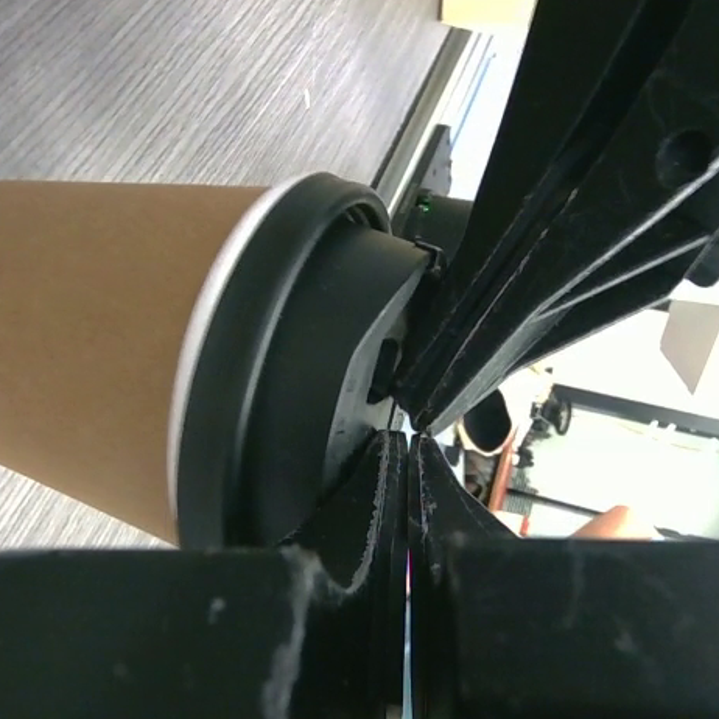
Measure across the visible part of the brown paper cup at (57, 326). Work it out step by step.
Real size ≈ 6.0 cm
Edges: (21, 472), (94, 184)
Size in pixels = √((94 − 21)² + (472 − 184)²) = 297 px
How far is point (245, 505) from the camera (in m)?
0.100
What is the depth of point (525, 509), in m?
3.934
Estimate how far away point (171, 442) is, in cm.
9.3
